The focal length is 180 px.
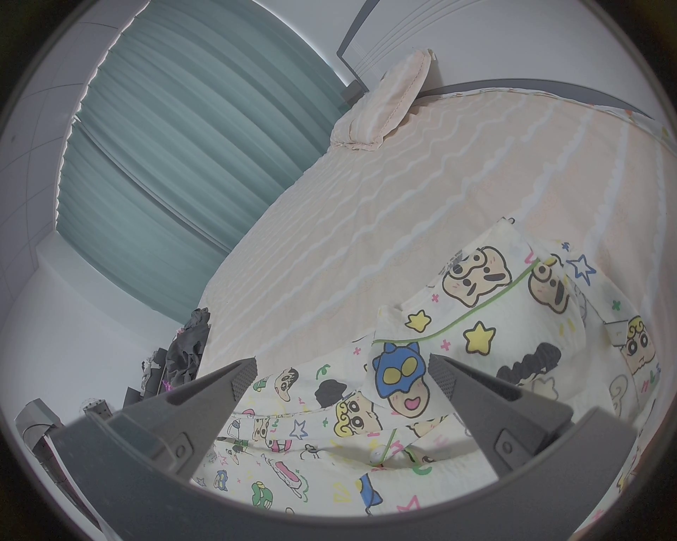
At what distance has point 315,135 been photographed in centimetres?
123.0

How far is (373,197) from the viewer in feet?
1.051

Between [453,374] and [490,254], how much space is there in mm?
90

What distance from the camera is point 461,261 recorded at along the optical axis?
0.134 meters

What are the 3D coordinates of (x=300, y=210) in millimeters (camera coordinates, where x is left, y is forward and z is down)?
(126, 598, -206)

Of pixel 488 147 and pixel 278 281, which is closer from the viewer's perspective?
pixel 488 147

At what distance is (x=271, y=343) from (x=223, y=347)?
252 mm

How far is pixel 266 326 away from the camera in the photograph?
329mm

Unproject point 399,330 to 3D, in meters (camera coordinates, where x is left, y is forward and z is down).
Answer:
(-0.050, 0.141, 0.049)

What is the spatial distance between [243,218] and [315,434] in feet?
5.531

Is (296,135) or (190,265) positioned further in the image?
(190,265)

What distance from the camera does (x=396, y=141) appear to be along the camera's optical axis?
15.88 inches

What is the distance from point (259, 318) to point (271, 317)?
52mm

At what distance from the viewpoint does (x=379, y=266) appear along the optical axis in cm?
22.3

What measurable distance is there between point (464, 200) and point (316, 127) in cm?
148.2

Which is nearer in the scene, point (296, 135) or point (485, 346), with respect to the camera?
point (485, 346)

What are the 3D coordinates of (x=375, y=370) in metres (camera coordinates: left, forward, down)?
(-0.029, 0.127, 0.075)

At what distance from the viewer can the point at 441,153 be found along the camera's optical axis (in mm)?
254

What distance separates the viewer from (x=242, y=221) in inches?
58.77

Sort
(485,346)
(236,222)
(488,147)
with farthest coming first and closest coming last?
(236,222), (488,147), (485,346)

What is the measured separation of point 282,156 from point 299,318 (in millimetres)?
1429

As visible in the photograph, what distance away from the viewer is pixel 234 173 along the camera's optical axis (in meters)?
1.233

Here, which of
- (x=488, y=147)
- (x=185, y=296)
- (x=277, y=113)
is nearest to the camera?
(x=488, y=147)
